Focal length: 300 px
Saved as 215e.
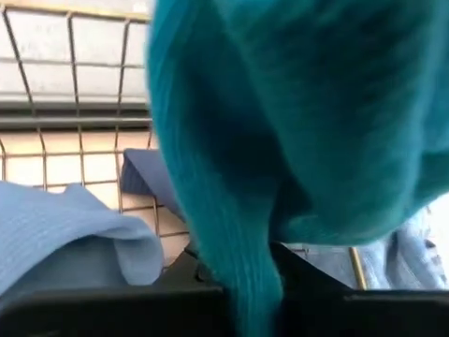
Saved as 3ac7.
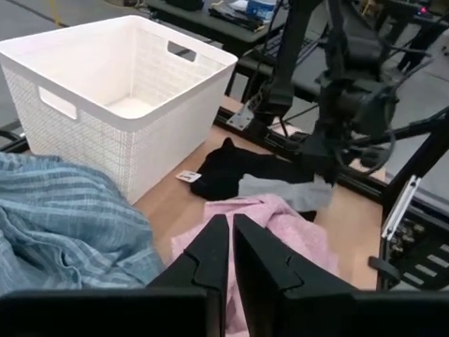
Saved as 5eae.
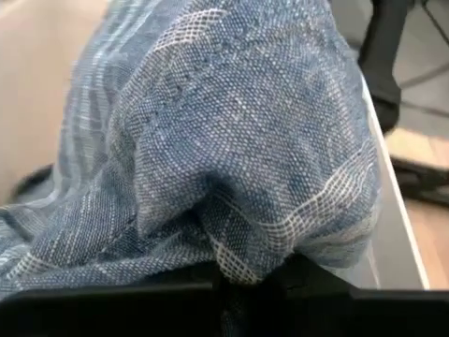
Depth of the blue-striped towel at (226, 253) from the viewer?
7.1 centimeters
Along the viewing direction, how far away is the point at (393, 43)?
44.3 centimeters
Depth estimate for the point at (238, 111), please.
6.8 centimeters
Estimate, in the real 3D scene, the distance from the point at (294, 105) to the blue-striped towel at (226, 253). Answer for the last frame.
3.8 centimeters
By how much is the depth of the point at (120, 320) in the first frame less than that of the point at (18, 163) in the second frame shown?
36.5 centimeters
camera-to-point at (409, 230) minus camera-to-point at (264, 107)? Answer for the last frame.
10.4 centimeters
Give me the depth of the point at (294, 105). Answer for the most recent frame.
7.1 centimeters
